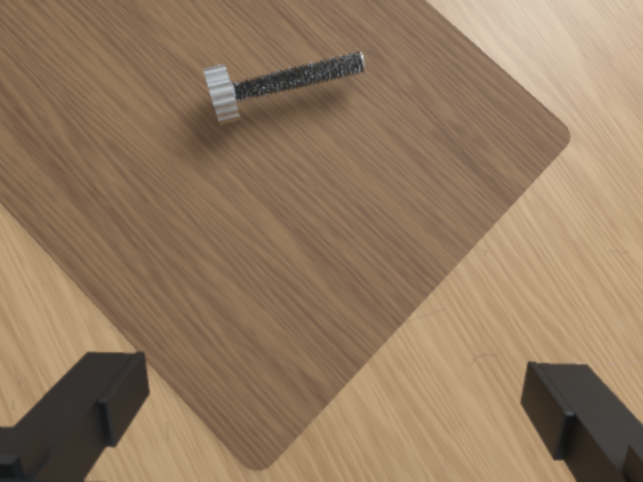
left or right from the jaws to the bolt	left
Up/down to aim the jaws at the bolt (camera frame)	up
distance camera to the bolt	0.191 m
